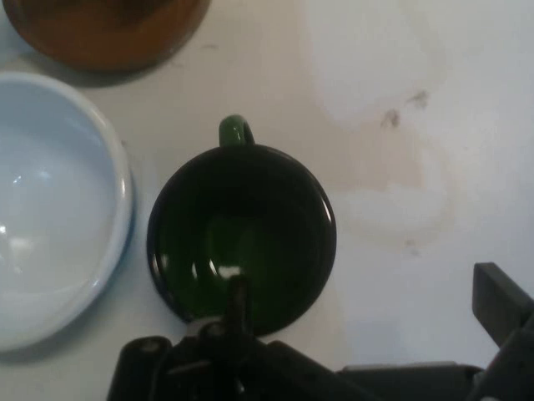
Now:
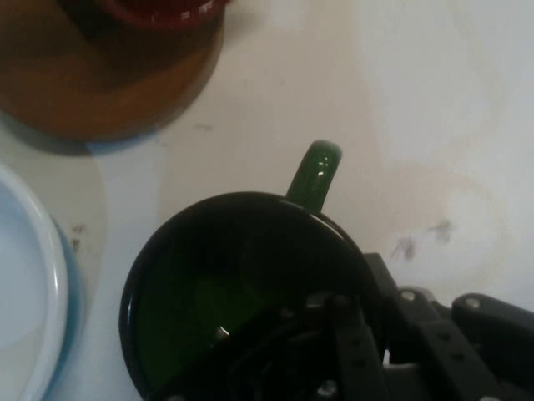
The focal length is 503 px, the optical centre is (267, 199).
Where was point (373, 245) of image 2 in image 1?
[364, 120]
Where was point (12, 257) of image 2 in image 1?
[71, 173]
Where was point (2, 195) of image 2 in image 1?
[61, 111]
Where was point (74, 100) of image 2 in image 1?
[100, 38]
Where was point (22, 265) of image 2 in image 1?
[81, 178]
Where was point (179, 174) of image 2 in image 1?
[196, 88]
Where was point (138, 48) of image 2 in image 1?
out of view
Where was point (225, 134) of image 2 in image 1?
[229, 49]
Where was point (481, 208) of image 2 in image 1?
[449, 76]
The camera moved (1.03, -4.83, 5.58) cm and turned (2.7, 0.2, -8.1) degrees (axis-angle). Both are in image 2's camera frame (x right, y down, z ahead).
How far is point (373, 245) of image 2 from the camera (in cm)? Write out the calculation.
In image 1: (364, 120)
Lens distortion: small
With the camera's turn undone = (364, 120) rotated by (-2.7, -0.2, 8.1) degrees = (370, 158)
Parallax in y = 158 - 245 = -87 px
Pixels from centre = 158 - 199 = -41 px
Depth = (focal length * move down - pixels from centre * move ahead) / parallax = (503 * (-4.83) - (-41) * 5.58) / (-87) = (-2429.49 - (-228.78)) / (-87) = -2200.71 / (-87) = 25.3 cm
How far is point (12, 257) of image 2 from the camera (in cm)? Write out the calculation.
In image 1: (71, 173)
Lens distortion: small
With the camera's turn undone = (71, 173) rotated by (-2.7, -0.2, 8.1) degrees = (73, 169)
Parallax in y = 169 - 257 = -88 px
Pixels from centre = 169 - 199 = -30 px
Depth = (focal length * move down - pixels from centre * move ahead) / parallax = (503 * (-4.83) - (-30) * 5.58) / (-88) = (-2429.49 - (-167.4)) / (-88) = -2262.09 / (-88) = 25.7 cm
